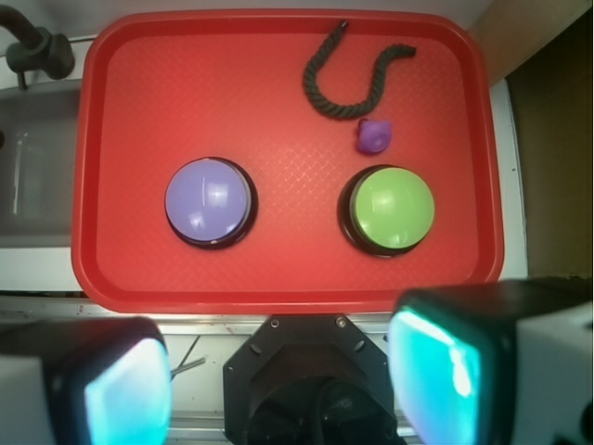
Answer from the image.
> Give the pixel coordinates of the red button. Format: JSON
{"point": null}
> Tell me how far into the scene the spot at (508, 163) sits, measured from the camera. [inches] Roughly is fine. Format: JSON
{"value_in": 12}
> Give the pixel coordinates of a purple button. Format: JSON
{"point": [209, 200]}
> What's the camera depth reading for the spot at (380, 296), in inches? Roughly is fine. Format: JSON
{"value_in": 11}
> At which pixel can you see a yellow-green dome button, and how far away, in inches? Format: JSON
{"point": [392, 209], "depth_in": 10}
